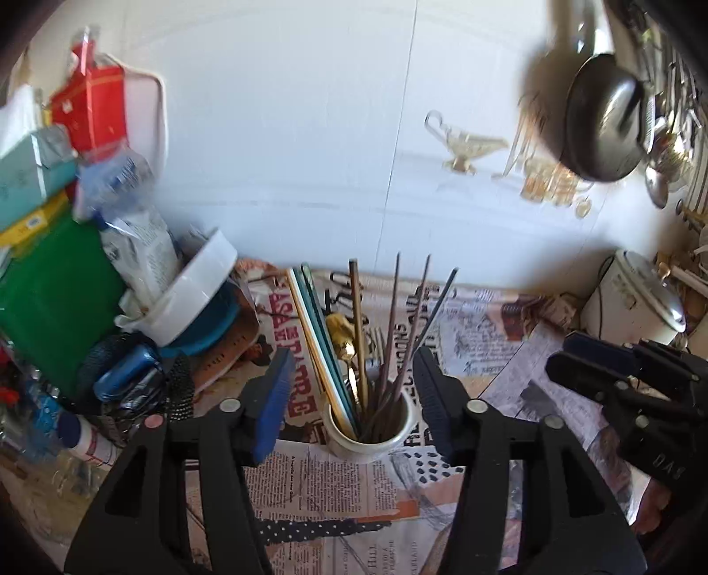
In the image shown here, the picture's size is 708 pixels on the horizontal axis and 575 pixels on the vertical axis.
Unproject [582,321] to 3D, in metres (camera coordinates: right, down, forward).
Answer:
(0.534, 0.086, 0.469)

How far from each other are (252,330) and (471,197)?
391 millimetres

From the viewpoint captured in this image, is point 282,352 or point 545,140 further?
point 545,140

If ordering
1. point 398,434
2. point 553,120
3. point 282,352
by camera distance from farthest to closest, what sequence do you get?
point 553,120 > point 398,434 > point 282,352

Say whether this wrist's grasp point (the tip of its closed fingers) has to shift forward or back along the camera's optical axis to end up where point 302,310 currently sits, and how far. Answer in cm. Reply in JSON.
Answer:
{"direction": "forward", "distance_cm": 10.2}

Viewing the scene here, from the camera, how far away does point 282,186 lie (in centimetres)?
36.9

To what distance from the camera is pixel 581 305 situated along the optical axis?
50.3cm

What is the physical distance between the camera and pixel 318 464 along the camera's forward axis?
0.276 metres

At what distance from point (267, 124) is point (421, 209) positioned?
0.258 m

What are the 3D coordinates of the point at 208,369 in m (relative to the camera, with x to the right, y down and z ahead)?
(-0.202, 0.118, 0.325)

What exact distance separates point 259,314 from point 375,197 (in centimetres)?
27.1

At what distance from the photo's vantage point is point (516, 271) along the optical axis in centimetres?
47.4

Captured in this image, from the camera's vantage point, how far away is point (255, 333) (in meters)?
0.379

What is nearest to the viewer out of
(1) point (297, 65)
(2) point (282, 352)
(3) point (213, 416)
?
(3) point (213, 416)

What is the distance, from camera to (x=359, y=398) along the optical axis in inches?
10.85

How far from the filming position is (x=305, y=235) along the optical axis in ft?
1.395

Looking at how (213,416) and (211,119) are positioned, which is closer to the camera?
(213,416)

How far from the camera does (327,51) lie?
0.796 ft

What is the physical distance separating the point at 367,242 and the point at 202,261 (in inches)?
10.03

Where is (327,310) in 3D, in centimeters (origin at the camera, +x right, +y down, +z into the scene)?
(-4.7, 4.4, 47.0)

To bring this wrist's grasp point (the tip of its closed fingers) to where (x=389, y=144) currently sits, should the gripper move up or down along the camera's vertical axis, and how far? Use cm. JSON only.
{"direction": "up", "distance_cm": 22.4}

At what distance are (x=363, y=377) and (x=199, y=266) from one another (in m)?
0.219

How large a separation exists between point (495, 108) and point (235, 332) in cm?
50.4

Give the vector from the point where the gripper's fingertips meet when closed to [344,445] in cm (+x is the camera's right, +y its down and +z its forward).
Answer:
(-1.0, 11.5, 9.1)

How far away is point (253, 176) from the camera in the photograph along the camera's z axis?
0.356 metres

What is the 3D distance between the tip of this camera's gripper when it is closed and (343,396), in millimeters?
153
